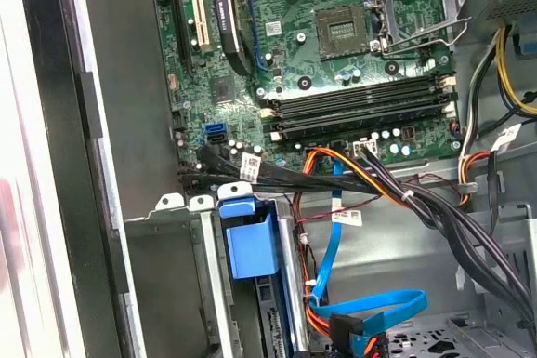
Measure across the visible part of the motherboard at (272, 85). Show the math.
Real size ~ 24.1 cm
Opposite edges: (168, 85), (454, 85)
Apparent size = 454 - 168 = 286 px
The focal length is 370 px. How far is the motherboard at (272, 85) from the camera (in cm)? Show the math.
Depth = focal length * real size / apparent size = 370 * 24.1 / 286 = 31.2 cm
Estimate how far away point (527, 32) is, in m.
0.31
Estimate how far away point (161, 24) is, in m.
0.33
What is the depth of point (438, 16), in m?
0.31
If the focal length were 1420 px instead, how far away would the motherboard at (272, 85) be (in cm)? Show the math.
Depth = focal length * real size / apparent size = 1420 * 24.1 / 286 = 119.7 cm
